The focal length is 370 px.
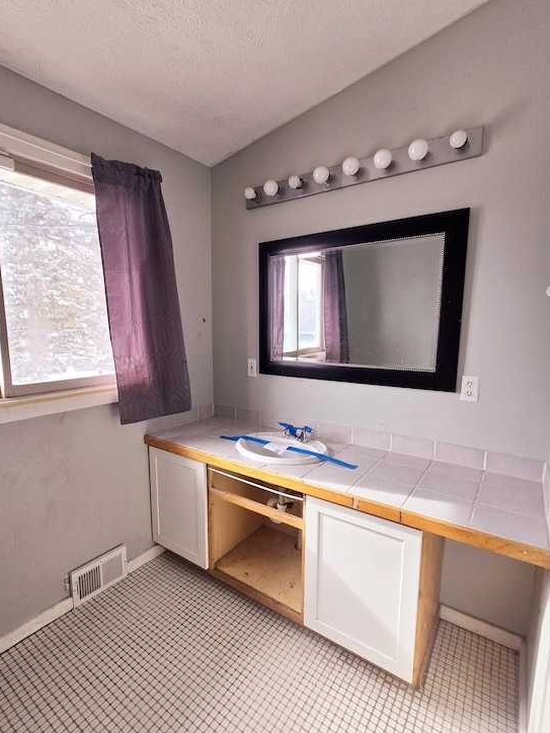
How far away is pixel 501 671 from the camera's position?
4.71ft

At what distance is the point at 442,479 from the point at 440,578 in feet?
1.85

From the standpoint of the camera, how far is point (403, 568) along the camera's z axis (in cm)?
124

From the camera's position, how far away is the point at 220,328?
7.56ft

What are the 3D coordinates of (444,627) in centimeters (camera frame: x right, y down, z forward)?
(77, 119, 165)

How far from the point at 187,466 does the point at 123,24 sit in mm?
1757

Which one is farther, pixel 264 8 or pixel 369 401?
pixel 369 401

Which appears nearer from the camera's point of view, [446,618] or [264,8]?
[264,8]

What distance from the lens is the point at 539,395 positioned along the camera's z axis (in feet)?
4.61

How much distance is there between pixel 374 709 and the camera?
4.21 feet

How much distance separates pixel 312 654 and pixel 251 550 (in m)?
0.61

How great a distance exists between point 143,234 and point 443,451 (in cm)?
171

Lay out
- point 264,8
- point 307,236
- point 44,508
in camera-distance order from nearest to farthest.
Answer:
point 264,8 → point 44,508 → point 307,236

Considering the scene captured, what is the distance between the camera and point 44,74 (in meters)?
1.42

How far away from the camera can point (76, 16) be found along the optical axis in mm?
1207

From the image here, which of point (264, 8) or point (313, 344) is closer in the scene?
point (264, 8)

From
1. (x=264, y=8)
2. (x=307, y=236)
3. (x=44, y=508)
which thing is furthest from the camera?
(x=307, y=236)

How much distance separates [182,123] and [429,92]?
1.11 meters

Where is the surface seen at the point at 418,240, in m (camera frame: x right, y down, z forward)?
(0.60, -0.53, 1.59)

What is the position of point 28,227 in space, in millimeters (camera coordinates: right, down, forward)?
(-1010, -567, 1484)

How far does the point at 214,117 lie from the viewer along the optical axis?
5.96 ft

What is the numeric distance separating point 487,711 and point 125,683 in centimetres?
134

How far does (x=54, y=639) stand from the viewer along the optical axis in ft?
4.98
